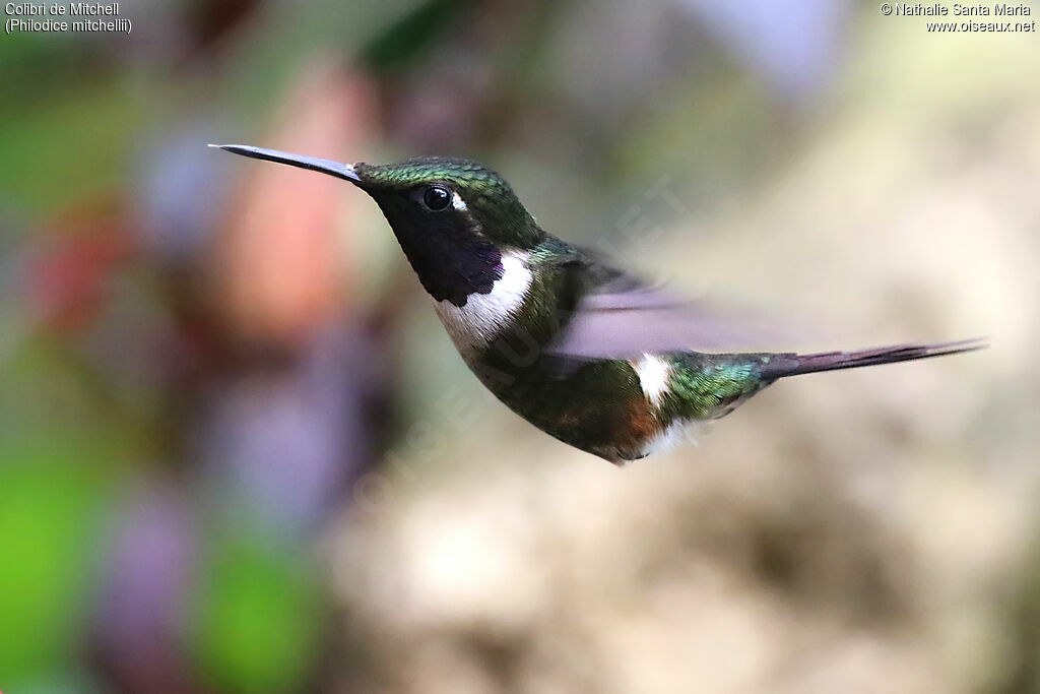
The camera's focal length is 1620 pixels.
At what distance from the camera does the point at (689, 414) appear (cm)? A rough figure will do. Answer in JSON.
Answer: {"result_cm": 18}
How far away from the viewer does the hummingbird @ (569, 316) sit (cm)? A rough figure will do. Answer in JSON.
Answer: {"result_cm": 15}
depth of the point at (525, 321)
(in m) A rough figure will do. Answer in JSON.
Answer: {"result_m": 0.15}
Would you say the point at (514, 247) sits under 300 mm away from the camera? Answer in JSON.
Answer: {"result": true}
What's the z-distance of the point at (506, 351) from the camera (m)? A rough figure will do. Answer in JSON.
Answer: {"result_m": 0.15}
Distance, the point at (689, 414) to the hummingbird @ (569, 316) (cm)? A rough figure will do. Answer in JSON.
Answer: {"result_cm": 4}
